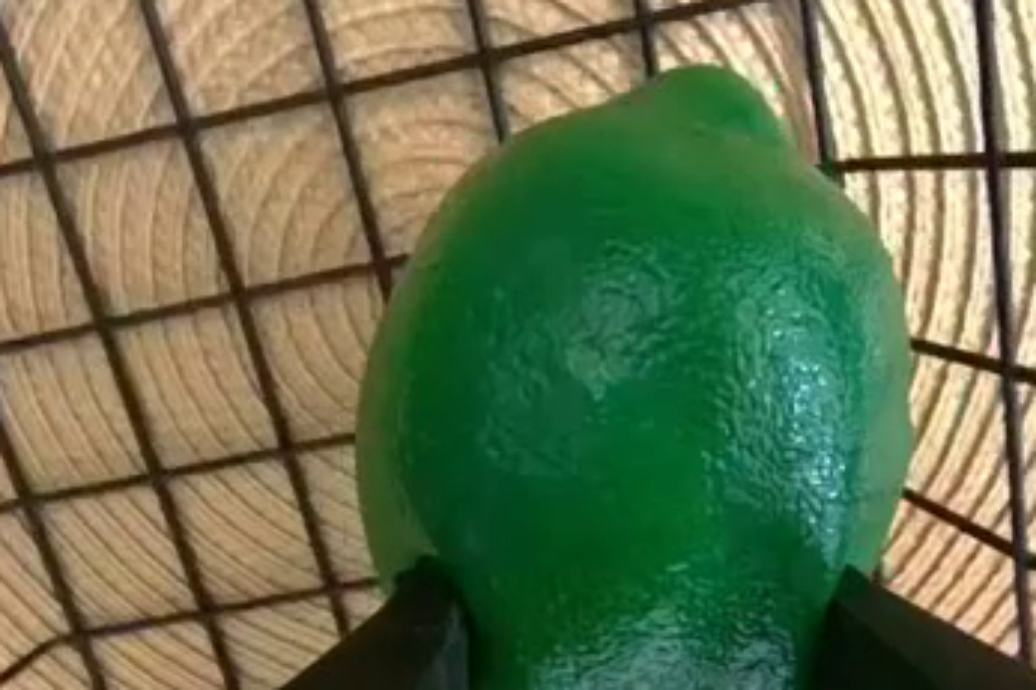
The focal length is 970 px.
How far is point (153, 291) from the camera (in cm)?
17.2
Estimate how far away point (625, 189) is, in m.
0.092
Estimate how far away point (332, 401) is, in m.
0.177
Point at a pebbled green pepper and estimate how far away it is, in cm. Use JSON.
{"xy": [631, 425], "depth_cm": 9.0}
